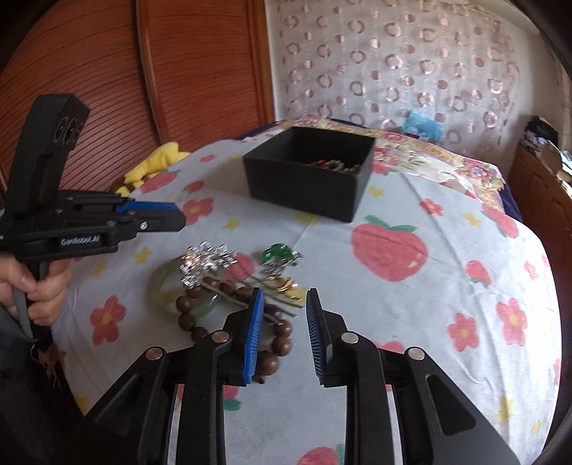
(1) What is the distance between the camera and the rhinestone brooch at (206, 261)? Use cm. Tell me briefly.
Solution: Measured from the camera, the rhinestone brooch at (206, 261) is 16.9cm away.
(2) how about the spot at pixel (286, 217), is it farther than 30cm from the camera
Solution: no
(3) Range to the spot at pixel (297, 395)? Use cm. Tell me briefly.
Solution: Relative to the camera, the spot at pixel (297, 395) sits at a depth of 11.4cm.
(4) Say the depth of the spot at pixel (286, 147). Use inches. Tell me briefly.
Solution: In this image, the depth of the spot at pixel (286, 147) is roughly 11.6in.
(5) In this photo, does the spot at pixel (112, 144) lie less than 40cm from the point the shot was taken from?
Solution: no
